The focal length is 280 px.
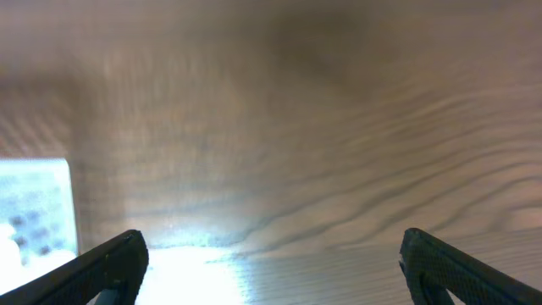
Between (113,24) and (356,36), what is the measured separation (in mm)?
207

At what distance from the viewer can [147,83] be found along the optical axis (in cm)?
23.2

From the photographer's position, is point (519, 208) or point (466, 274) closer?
point (466, 274)

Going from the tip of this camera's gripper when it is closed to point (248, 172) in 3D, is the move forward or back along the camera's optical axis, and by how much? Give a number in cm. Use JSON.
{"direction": "forward", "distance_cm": 14.0}

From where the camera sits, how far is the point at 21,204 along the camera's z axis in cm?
22.9

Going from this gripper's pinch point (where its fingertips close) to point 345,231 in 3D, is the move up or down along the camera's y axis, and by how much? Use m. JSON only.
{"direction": "down", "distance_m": 0.035}

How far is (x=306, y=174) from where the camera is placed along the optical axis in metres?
0.236

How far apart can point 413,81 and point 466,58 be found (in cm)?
5.0

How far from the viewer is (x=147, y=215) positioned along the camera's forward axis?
0.235 meters

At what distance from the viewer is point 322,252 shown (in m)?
0.238

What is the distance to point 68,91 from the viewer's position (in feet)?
0.758

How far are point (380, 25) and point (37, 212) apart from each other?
331mm

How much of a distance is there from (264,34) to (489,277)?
8.65 inches

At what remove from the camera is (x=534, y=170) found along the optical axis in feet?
0.783

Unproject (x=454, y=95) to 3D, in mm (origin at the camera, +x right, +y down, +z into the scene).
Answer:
(161, -48, 236)

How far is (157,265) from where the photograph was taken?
23.6 centimetres

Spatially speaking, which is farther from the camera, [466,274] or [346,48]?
[346,48]

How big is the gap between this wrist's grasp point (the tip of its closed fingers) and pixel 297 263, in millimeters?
158

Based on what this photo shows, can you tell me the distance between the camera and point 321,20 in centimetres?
23.3

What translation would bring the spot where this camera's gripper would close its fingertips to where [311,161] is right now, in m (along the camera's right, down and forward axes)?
(0.037, -0.026, 0.141)

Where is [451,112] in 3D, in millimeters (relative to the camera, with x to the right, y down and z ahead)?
(159, -34, 236)

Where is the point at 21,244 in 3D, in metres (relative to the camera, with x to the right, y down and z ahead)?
(-0.207, 0.078, 0.229)

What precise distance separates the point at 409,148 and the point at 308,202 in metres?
0.099

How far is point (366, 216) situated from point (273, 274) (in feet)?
0.311

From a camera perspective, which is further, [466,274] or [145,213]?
[145,213]
